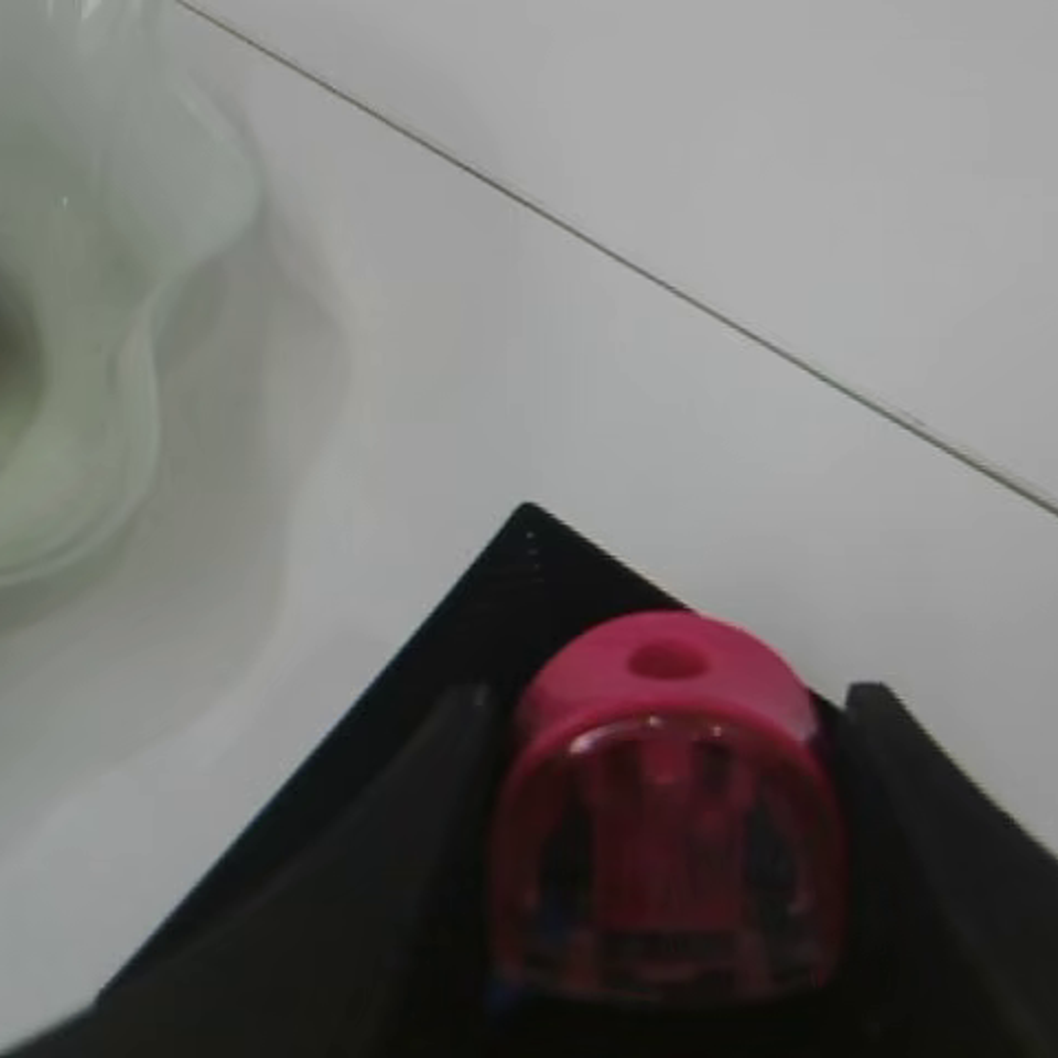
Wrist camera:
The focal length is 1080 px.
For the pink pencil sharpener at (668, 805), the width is 0.032 meters.
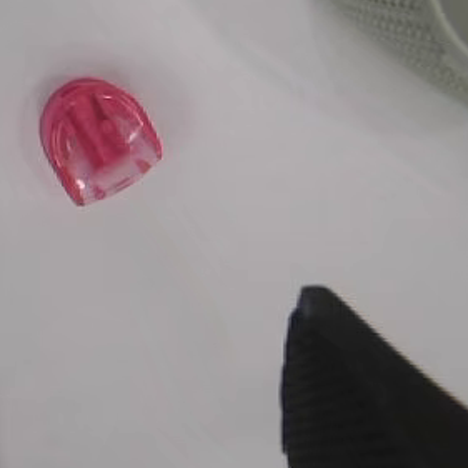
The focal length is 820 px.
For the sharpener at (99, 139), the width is 0.037 meters.
